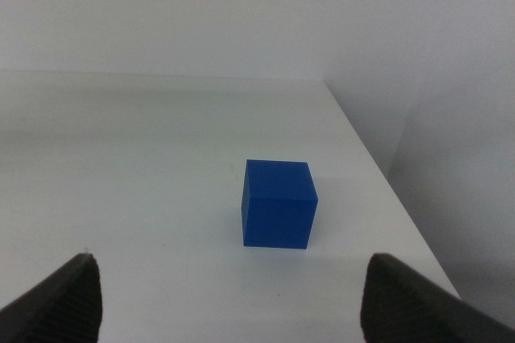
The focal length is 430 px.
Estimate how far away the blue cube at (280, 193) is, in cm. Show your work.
Real span: about 6.7 cm
Edges: (277, 247), (282, 161)
Span in the image = sqrt((282 - 277)^2 + (247 - 161)^2) = 86 px
Distance from the camera = focal length * real span / span in the image = 430 * 6.7 / 86 = 33.5 cm
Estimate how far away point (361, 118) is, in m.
0.66
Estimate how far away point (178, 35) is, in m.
0.58
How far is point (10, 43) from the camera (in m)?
0.58
